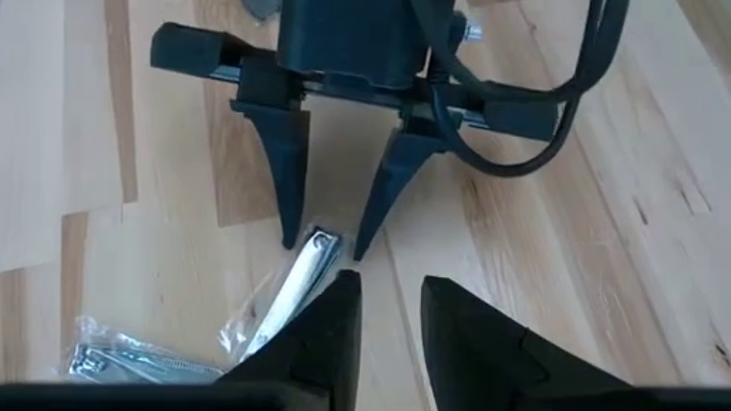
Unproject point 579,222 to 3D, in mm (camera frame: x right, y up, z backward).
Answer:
(116, -9, -255)

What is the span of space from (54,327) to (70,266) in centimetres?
3.3

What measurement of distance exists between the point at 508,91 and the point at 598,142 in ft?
0.353

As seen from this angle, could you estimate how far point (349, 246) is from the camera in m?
0.249

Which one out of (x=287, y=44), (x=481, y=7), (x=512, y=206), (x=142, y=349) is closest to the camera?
(x=287, y=44)

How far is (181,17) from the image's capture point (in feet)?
0.996

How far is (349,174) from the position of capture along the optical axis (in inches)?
10.41

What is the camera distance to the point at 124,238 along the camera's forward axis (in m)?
0.250

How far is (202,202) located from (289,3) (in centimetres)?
13.1

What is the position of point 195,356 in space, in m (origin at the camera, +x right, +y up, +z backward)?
(-0.086, -0.076, -0.228)

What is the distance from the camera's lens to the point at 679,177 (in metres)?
0.264

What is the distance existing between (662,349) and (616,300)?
0.098 feet

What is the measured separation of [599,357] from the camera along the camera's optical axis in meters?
0.230

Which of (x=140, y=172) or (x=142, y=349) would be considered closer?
(x=142, y=349)

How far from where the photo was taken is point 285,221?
233mm

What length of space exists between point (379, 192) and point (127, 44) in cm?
20.3

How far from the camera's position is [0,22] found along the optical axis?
30.2 centimetres

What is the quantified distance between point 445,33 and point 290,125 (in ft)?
0.266

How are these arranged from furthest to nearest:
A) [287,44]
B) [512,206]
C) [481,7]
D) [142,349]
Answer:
[481,7]
[512,206]
[142,349]
[287,44]

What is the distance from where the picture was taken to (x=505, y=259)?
0.247m

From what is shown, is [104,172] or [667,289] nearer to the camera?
[667,289]

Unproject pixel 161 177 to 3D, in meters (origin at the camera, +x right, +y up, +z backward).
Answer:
(-0.118, 0.016, -0.263)
